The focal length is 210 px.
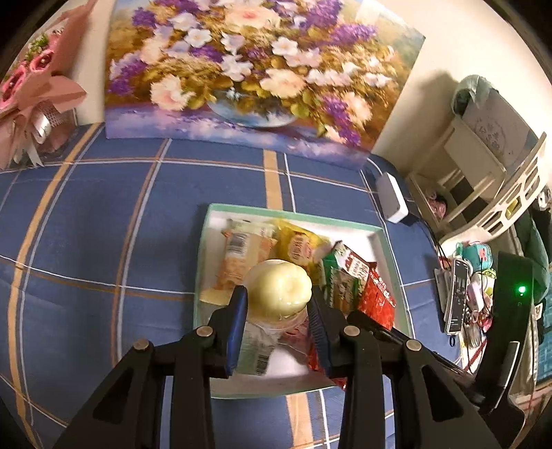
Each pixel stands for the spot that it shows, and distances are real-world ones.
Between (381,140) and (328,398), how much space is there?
0.630 meters

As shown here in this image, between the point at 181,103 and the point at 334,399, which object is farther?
the point at 181,103

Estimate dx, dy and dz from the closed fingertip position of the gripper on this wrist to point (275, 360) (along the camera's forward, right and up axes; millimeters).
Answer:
(89, 1, -110)

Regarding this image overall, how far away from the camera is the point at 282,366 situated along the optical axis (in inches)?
8.53

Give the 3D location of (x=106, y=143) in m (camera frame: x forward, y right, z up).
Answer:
(0.304, -0.352, 0.194)

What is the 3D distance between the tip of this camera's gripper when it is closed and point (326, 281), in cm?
12.4

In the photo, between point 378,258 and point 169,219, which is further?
point 378,258

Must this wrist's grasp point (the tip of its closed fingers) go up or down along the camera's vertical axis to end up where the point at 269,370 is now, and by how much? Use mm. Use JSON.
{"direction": "down", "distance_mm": 119}

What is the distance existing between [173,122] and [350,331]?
426 millimetres

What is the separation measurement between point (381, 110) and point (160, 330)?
0.539 m

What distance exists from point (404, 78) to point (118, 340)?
649 mm

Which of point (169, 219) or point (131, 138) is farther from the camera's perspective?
point (131, 138)

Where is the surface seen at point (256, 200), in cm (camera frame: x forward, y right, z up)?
(33.3, -2.9, 5.8)

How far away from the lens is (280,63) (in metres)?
0.275

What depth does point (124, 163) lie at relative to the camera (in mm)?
295

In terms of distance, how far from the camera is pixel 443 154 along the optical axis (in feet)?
1.783

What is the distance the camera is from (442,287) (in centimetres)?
36.3

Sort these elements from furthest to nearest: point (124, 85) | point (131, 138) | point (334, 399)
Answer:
point (131, 138) > point (124, 85) > point (334, 399)

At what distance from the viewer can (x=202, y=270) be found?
24.3cm

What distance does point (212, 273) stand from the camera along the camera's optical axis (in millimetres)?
251

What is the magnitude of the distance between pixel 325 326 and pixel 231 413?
0.197 metres

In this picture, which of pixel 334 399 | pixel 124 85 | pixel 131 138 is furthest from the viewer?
pixel 131 138

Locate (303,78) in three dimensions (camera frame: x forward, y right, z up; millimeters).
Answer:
(299, 50, 284)

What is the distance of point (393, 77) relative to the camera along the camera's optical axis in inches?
11.32

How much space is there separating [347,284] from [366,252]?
14.7 centimetres

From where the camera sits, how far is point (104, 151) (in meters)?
0.293

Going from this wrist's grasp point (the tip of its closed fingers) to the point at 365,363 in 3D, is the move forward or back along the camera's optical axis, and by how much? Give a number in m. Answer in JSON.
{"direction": "back", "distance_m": 0.076}
